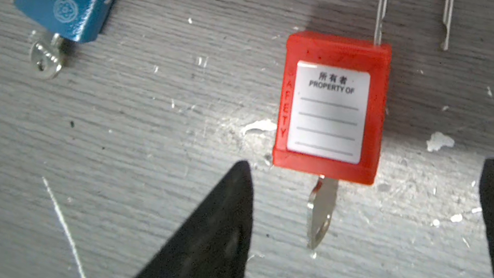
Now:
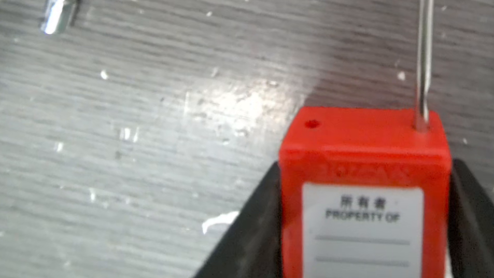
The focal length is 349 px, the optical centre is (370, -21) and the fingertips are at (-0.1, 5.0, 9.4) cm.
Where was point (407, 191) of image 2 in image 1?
[360, 74]
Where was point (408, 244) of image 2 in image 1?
[358, 110]
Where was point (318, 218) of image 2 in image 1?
[304, 85]
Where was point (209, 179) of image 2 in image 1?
[250, 95]
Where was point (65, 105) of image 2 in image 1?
[163, 40]
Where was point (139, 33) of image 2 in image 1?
out of view
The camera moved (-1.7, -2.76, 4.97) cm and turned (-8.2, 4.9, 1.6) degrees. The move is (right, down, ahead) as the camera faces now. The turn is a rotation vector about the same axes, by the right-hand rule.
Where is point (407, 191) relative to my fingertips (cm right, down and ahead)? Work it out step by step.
Match in image 1: (360, 74)
Lens distortion: small
Without the rotation = (360, 74) rotated by (8.2, -4.9, -1.6) degrees = (333, 23)
Shift in y = 23 − 191 = -168 px
Pixels from centre = 23 − (-21) = 44 px
Depth = (focal length × move down − pixels from centre × move ahead) ÷ shift = (349 × (-2.76) − 44 × 4.97) ÷ (-168) = (-963.24 − 218.68) ÷ (-168) = -1181.92 ÷ (-168) = 7.0 cm
Right of the camera ≈ 0.8 cm
Down from the camera ≈ 4.0 cm
Offset = (right, down, depth) − fingertips = (0.8, 4.0, 7.0) − (-0.1, 5.0, 9.4) = (0.9, -1.0, -2.4) cm
Between the fingers? no
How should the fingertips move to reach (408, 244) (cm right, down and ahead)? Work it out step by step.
Match in image 1: (358, 110)
Lens distortion: small
Without the rotation = (358, 110) rotated by (8.2, -4.9, -1.6) degrees = (332, 57)
Shift in y = 57 − 244 = -187 px
Pixels from centre = 57 − (-21) = 78 px
Depth = (focal length × move down − pixels from centre × move ahead) ÷ shift = (349 × (-2.76) − 78 × 4.97) ÷ (-187) = (-963.24 − 387.66) ÷ (-187) = -1350.9 ÷ (-187) = 7.2 cm
Right of the camera ≈ 0.8 cm
Down from the camera ≈ 5.1 cm
Offset = (right, down, depth) − fingertips = (0.8, 5.1, 7.2) − (-0.1, 5.0, 9.4) = (0.9, 0.1, -2.2) cm
Between the fingers? yes
